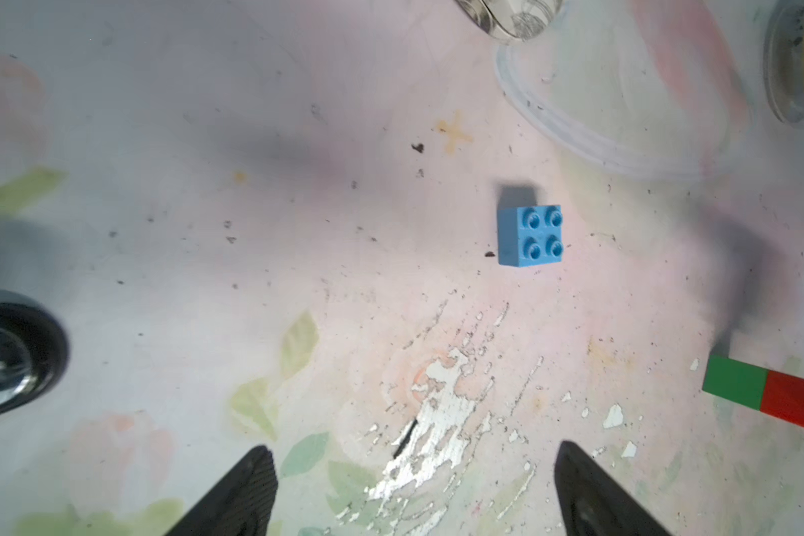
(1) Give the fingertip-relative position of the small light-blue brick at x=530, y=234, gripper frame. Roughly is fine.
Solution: I'd say 67 mm right, 9 mm up and 117 mm forward.
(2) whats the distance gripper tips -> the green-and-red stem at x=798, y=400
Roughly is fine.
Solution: Close to 317 mm.
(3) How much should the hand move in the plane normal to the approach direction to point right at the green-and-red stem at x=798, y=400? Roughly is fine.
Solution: The sideways and vertical offset from the gripper's axis to the green-and-red stem at x=798, y=400 is 277 mm right and 108 mm down.
